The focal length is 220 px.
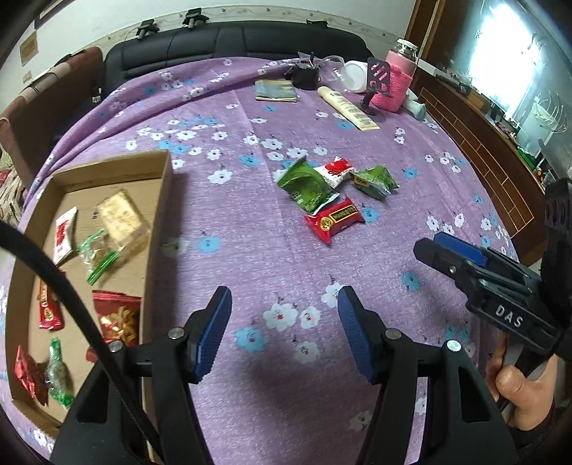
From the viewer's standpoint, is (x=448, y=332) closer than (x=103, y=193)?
Yes

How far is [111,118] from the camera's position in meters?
0.27

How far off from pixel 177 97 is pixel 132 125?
94 mm

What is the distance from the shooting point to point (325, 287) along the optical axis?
18.1cm

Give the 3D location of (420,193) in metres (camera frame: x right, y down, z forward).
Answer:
(0.192, -0.059, 0.262)

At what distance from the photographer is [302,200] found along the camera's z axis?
0.725ft

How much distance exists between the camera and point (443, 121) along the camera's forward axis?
79.3 cm

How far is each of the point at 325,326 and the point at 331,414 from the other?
0.07 meters

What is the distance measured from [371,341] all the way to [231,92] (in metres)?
0.44

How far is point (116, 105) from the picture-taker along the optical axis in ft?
0.89

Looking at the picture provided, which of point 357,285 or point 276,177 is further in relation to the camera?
point 276,177

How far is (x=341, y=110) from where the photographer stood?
0.34m

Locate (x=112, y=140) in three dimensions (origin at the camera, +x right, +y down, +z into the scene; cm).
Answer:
(-26.8, -14.9, 24.1)

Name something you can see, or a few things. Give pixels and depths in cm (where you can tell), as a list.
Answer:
- black phone stand [375,89]: 32.9 cm
- black sofa [228,42]
- cream tube [348,107]: 33.4 cm
- cardboard box [162,200]: 17.5 cm
- pink knitted bottle [401,79]: 32.4 cm
- green packet [305,182]: 20.7 cm

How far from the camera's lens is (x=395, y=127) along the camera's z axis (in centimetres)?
35.2

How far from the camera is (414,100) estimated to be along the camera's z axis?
0.46 metres

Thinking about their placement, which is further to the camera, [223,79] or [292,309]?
[223,79]

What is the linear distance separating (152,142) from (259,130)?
0.15 meters
